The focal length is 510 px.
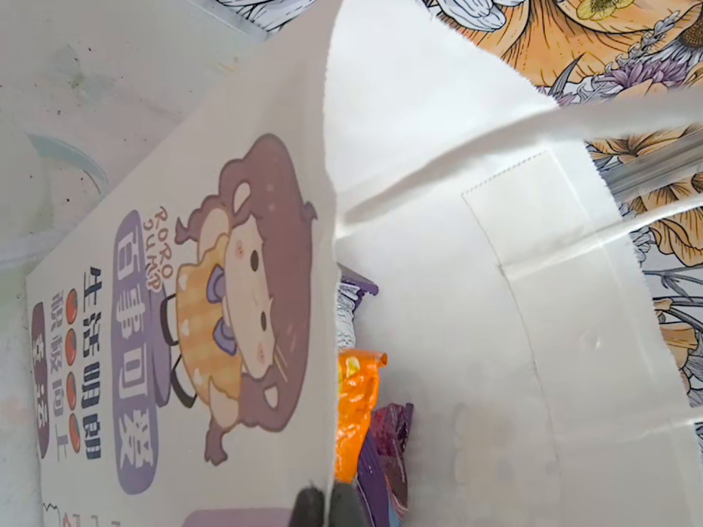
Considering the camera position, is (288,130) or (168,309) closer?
(288,130)

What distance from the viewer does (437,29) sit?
144 mm

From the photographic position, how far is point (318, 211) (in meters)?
0.102

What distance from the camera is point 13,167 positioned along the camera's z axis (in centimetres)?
31.0

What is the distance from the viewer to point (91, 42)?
37.2 centimetres

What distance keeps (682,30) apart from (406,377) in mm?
547

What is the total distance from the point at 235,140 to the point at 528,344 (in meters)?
0.166

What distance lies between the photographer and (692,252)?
754 mm

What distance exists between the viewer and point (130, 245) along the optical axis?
0.180 m

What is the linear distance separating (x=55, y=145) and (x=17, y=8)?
3.97 inches

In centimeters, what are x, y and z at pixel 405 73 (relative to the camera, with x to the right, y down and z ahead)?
(1.6, -5.6, 15.6)

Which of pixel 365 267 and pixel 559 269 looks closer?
pixel 559 269

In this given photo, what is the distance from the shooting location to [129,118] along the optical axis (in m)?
0.376

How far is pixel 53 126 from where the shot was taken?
335 mm

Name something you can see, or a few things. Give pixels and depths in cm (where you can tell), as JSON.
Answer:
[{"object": "orange snack", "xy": [355, 405]}, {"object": "purple snack", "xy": [391, 459], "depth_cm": 24.5}]

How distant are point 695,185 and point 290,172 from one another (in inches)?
33.26

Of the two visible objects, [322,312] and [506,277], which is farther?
[506,277]

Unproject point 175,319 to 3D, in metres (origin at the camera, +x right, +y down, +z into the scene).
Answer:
(-0.053, 0.015, 0.150)
